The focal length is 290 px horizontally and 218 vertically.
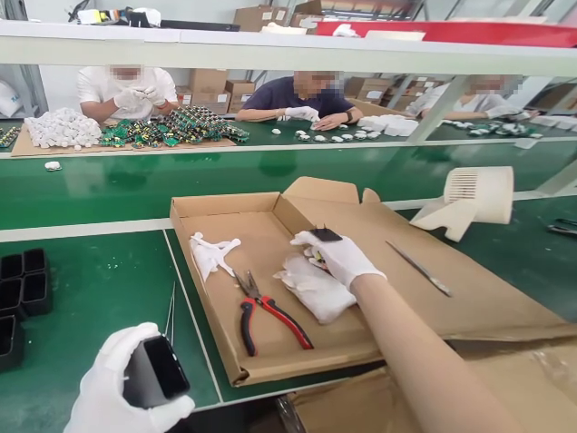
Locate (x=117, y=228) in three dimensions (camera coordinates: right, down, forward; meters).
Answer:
(-0.355, 0.043, 0.557)

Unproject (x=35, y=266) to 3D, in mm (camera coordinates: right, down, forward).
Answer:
(-362, 111, 344)

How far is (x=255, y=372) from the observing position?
0.348m

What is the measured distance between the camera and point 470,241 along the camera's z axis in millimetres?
868

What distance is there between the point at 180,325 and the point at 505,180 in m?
0.715

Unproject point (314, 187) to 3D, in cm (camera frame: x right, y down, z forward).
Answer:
(5.3, -9.0, 74.1)

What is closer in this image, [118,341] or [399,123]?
[118,341]

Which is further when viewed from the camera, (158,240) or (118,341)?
(158,240)

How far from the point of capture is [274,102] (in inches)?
54.55

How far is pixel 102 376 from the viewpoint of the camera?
22.3 cm

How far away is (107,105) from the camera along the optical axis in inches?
33.85

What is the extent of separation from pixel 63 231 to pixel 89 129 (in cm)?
51.6

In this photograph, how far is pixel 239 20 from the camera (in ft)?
8.247

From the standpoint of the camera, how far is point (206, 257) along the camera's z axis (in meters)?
0.520

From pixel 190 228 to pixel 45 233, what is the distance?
30.7 centimetres

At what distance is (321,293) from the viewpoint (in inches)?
20.31

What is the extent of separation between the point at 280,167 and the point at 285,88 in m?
0.517

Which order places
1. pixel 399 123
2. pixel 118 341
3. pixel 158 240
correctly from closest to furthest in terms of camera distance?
pixel 118 341, pixel 158 240, pixel 399 123

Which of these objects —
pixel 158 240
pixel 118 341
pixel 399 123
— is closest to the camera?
pixel 118 341

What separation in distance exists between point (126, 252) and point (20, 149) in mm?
627

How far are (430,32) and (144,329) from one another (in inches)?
29.42

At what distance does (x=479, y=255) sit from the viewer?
32.98 inches
